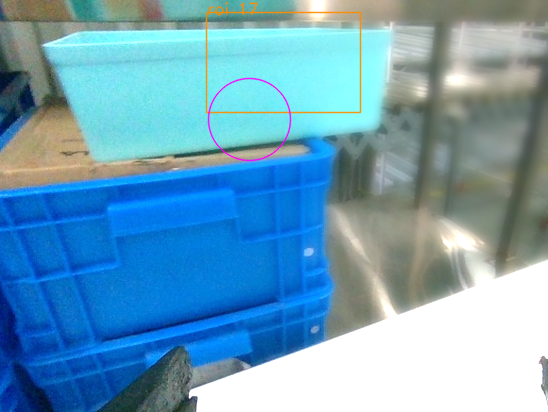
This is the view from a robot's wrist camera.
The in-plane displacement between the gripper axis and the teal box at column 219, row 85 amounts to 12 cm left and 0 cm up.
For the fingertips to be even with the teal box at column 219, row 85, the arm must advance 39 cm.
